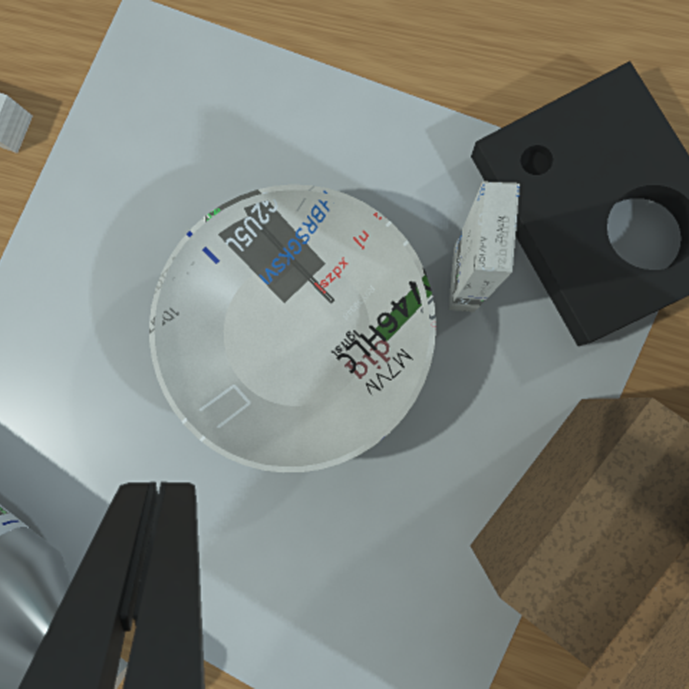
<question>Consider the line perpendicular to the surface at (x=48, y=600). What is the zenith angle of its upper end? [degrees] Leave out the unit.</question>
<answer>71</answer>
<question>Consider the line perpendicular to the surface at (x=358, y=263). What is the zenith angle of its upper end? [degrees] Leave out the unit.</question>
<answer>39</answer>
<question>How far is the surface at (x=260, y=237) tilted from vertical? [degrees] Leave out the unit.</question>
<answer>50</answer>
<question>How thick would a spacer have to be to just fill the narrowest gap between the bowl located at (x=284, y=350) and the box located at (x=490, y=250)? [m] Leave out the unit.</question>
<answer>0.008</answer>
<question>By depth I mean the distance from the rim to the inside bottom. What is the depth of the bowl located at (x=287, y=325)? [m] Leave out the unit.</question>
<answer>0.022</answer>
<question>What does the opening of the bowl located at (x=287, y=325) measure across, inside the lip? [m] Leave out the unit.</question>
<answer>0.111</answer>
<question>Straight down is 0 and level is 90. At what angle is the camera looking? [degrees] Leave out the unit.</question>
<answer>6</answer>
